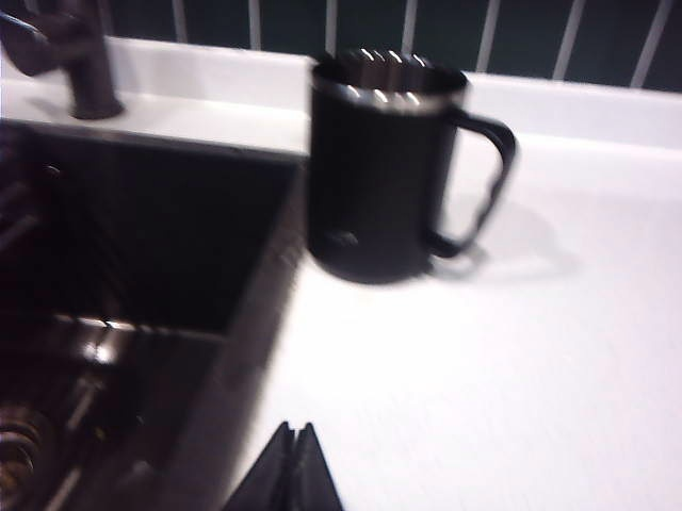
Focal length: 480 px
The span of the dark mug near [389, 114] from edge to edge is 103 mm.
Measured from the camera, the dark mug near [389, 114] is 224 mm away.
